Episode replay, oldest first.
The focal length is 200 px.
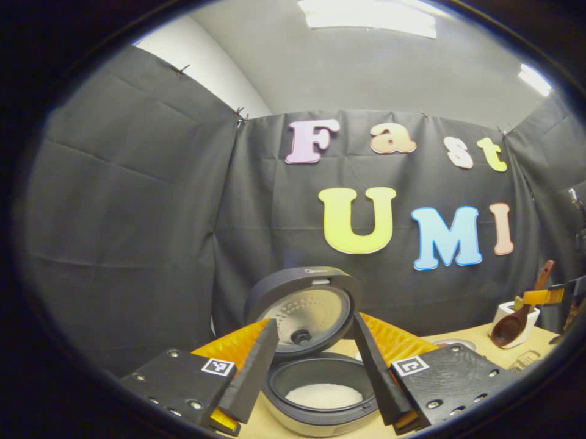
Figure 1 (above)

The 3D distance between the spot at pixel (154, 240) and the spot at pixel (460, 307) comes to 139.3 cm.
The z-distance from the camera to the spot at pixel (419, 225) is 73.4 cm.
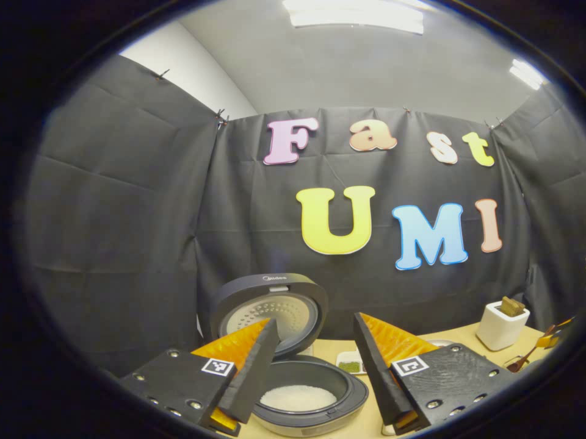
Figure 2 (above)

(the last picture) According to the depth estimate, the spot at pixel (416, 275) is 68.6 cm from the camera.
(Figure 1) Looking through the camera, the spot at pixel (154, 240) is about 63.9 cm away.
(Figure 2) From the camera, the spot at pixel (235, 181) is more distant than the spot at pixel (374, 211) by 19.7 cm.
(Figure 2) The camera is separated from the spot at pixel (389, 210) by 78.3 cm.
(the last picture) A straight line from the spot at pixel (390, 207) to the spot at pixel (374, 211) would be 8.3 cm long.
